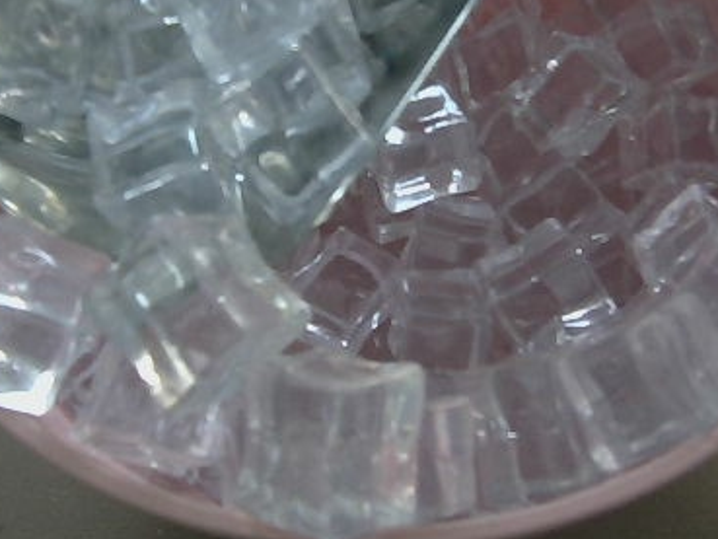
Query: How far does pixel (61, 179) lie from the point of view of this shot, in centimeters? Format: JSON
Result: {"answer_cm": 16}
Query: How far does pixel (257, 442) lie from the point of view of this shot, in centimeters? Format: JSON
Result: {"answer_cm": 15}
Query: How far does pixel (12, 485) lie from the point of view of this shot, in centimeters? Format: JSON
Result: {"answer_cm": 24}
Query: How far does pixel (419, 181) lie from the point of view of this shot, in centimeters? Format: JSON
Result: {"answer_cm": 24}
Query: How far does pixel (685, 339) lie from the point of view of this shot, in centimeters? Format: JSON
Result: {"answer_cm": 17}
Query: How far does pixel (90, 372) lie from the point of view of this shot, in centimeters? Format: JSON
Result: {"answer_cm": 15}
